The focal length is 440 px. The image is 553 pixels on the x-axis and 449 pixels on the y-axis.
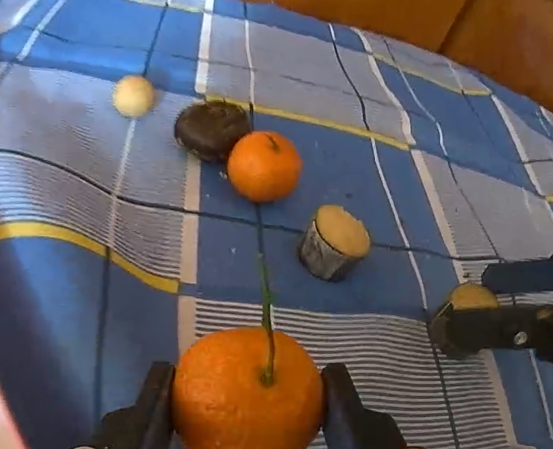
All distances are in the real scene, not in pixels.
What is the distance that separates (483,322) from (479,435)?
2.63 inches

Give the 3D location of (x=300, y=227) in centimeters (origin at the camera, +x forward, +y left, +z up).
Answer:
(24.4, -1.3, -0.1)

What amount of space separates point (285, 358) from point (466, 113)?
1.372 feet

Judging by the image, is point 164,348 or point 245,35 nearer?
point 164,348

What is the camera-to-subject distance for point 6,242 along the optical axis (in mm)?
153

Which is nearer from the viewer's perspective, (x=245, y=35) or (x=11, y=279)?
(x=11, y=279)

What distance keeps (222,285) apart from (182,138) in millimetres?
93

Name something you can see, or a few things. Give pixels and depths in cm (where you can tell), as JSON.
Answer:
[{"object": "worktop", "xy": [393, 159], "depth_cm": 32.1}, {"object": "stem", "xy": [267, 315]}, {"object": "small pale ball", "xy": [133, 95], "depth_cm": 24.5}]

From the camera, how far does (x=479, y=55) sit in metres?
0.549

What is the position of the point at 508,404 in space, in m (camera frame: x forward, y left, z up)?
(0.207, -0.132, -0.097)

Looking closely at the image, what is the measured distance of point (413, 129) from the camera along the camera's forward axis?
14.16 inches

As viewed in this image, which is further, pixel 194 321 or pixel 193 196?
pixel 193 196

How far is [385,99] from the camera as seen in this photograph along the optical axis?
37.9 centimetres

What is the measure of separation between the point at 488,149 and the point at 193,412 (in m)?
0.397

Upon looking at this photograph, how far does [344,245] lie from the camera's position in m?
0.211

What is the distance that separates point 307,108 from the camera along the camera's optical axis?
1.066 ft

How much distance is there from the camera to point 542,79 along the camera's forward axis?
0.581m

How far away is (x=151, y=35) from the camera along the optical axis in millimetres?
328
